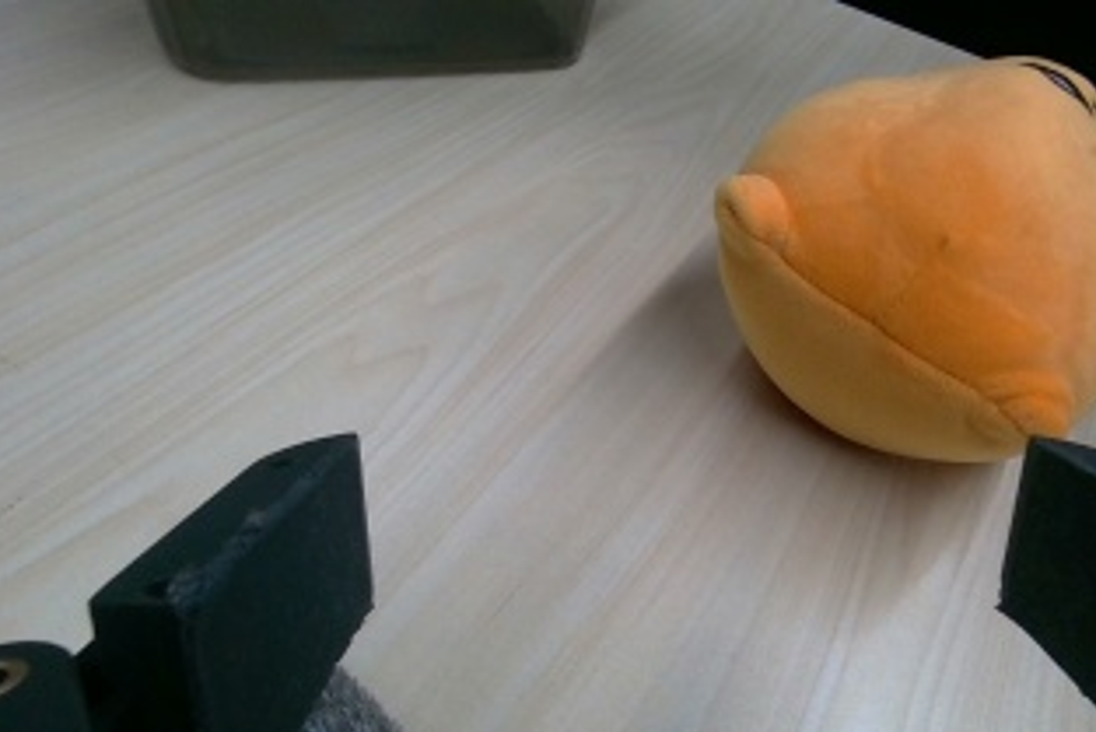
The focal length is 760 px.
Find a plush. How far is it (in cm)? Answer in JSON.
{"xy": [936, 225], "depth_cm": 19.0}
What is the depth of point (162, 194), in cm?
27.5
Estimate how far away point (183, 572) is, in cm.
6.4
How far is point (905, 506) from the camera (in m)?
0.241
